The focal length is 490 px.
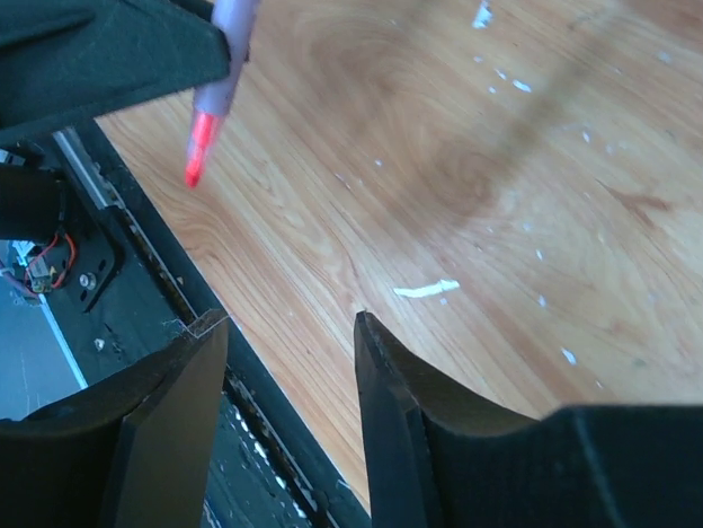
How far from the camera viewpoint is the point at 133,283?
0.36m

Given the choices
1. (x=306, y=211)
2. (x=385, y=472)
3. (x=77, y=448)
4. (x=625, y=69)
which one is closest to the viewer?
(x=77, y=448)

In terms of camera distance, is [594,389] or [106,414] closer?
[106,414]

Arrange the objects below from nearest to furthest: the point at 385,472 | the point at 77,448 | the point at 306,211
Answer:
the point at 77,448 < the point at 385,472 < the point at 306,211

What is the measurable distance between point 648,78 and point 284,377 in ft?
0.77

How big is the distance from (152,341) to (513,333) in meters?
0.25

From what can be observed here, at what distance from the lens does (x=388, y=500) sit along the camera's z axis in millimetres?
88

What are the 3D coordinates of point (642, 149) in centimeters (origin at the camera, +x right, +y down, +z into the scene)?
(12.0, -4.7, 21.0)

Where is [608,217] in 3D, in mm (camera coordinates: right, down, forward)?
(109, -20, 215)

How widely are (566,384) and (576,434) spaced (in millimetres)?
207

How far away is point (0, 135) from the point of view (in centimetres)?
11.9

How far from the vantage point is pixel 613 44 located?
21.5 centimetres

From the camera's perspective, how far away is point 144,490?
0.245ft

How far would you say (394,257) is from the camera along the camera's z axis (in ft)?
0.86

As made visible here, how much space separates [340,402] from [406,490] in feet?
0.68

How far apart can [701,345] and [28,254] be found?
1.594 feet

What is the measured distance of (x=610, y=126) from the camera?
215 millimetres

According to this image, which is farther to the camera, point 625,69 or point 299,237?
point 299,237

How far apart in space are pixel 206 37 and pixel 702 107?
0.631 feet

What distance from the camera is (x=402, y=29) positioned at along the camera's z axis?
261 mm

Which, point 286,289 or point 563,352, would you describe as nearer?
point 563,352

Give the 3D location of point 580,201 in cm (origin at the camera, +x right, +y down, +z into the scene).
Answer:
(10.0, -2.7, 22.0)

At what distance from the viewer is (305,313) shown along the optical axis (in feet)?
0.94
